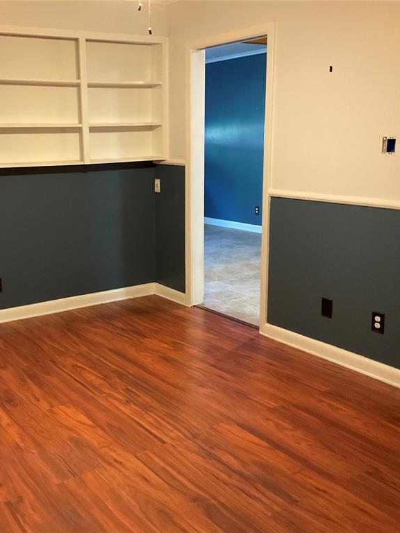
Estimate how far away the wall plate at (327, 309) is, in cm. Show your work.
Edges: (327, 298), (326, 318)
True size ≈ 12.5 cm
Apparent size = √((327 − 326)² + (318 − 298)²) = 20 px
Focal length ≈ 600 px
Distance = focal length × true size / apparent size = 600 × 12.5 / 20 = 375.0 cm
